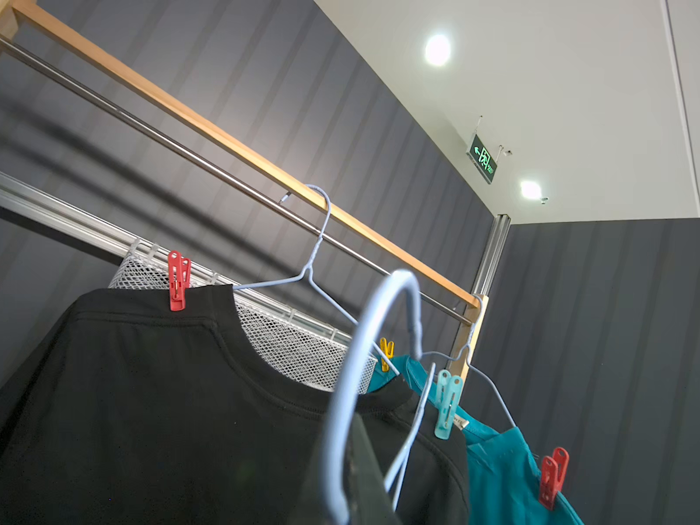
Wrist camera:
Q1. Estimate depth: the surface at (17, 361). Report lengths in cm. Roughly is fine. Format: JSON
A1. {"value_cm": 33}

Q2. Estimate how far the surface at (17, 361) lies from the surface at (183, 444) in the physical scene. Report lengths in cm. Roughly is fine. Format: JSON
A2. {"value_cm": 26}

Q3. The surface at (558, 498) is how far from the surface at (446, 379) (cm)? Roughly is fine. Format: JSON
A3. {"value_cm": 15}

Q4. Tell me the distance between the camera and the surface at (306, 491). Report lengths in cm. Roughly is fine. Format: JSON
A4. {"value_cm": 6}

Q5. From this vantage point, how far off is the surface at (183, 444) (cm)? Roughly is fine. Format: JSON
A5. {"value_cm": 25}

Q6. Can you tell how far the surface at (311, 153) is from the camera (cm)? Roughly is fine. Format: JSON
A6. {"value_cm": 52}

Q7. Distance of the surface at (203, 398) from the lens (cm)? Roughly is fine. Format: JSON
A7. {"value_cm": 26}

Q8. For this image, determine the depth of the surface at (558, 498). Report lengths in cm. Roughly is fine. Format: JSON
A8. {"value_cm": 29}

